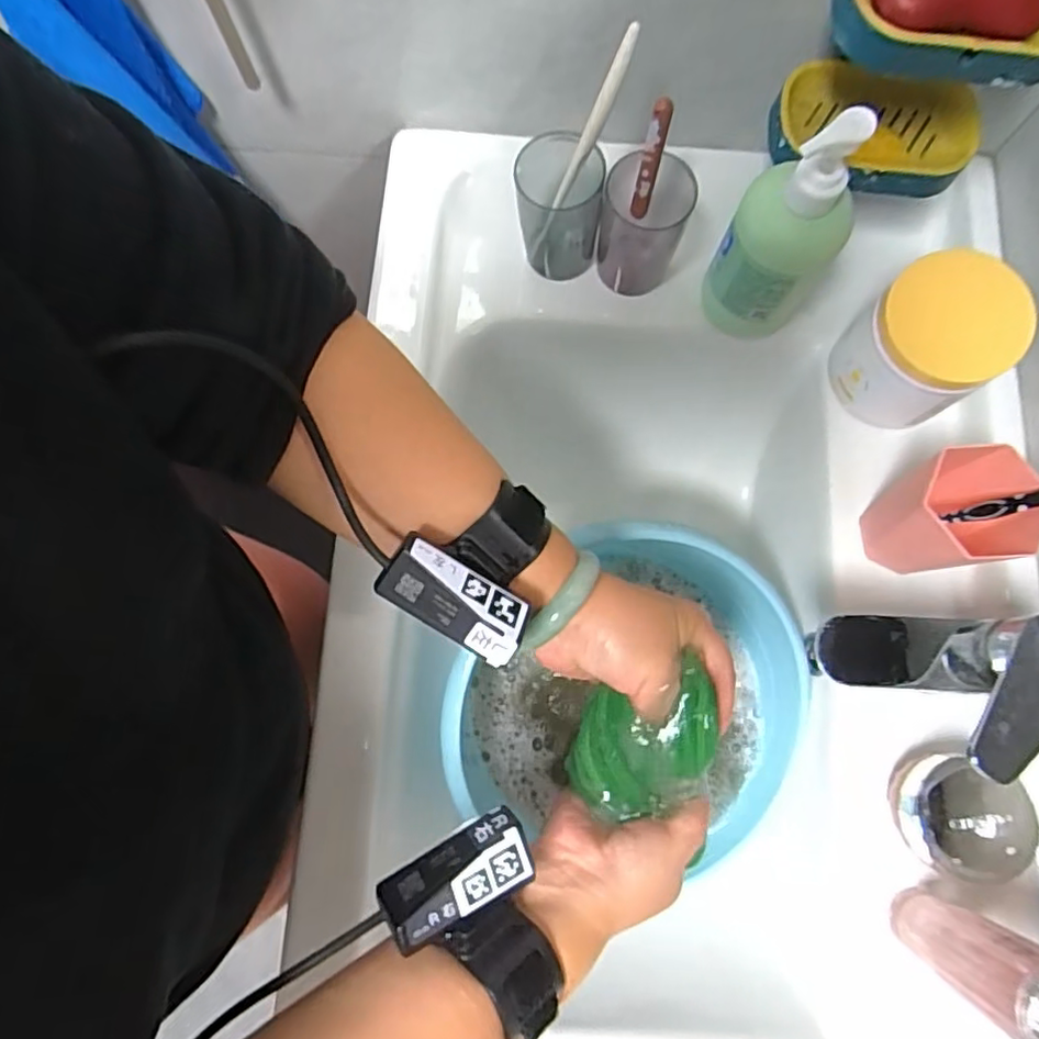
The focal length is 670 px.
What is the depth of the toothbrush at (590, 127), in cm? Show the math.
Opposite edges: (639, 22), (535, 258)
True size parallel to the image plane ~ 18.0 cm
Size in the image = sqrt((639 - 535)**2 + (258 - 22)**2) = 258 px
Depth = focal length * true size / size in the image = 670 * 18.0 / 258 = 46.7 cm
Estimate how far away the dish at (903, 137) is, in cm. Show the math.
Opposite edges: (771, 109), (976, 151)
True size parallel to the image plane ~ 14.1 cm
Size in the image = sqrt((976 - 771)**2 + (151 - 109)**2) = 209 px
Depth = focal length * true size / size in the image = 670 * 14.1 / 209 = 45.2 cm
